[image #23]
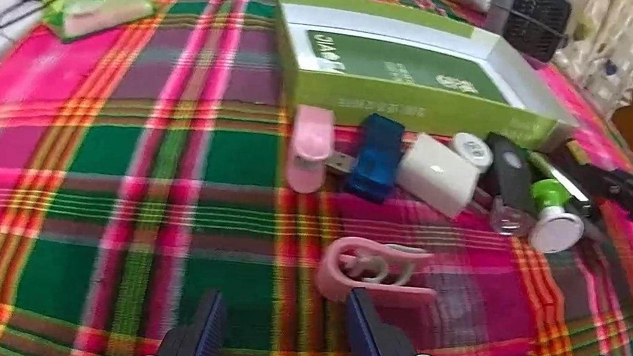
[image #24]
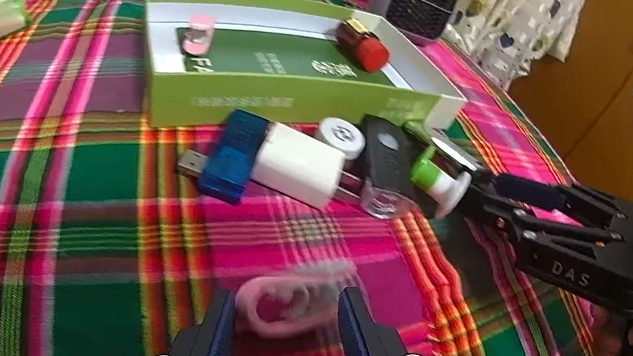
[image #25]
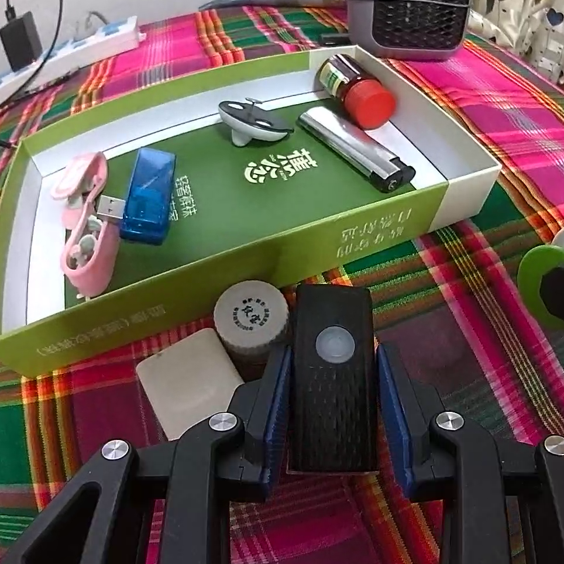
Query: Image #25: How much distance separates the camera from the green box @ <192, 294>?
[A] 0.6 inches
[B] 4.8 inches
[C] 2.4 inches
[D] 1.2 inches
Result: [B] 4.8 inches
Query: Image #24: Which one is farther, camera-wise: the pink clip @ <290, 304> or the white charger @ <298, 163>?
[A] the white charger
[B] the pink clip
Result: [A] the white charger
